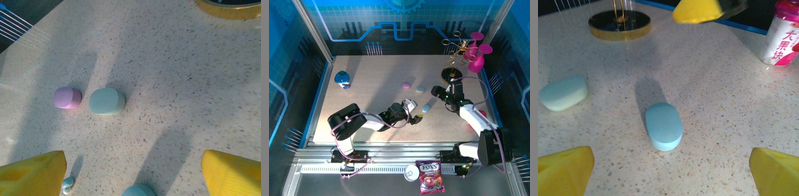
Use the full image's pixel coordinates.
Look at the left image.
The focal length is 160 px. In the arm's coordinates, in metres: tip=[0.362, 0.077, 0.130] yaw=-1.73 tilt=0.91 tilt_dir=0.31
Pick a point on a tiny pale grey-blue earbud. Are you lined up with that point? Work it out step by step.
Tiny pale grey-blue earbud: pixel (67, 183)
Spot straight below the gripper: (183, 155)
Offset right in the image ≈ -0.188 m
Offset up in the image ≈ -0.043 m
Image right, in the arm's axes = (cos(yaw), sin(yaw)) = (cos(-1.73), sin(-1.73)) = (-0.159, -0.987)
Image up, in the arm's axes = (-sin(yaw), cos(yaw)) = (0.987, -0.159)
Move = offset right × image right + offset up × image up = -0.188 × (-0.159, -0.987) + (-0.043) × (0.987, -0.159) = (-0.013, 0.192) m
Goal = tip + move = (0.362, 0.077) + (-0.013, 0.192) = (0.349, 0.269) m
Length of the move = √((-0.013)² + 0.192²) = 0.192 m
Lined up (within 0.02 m)? 0.192 ≥ 0.02, so no
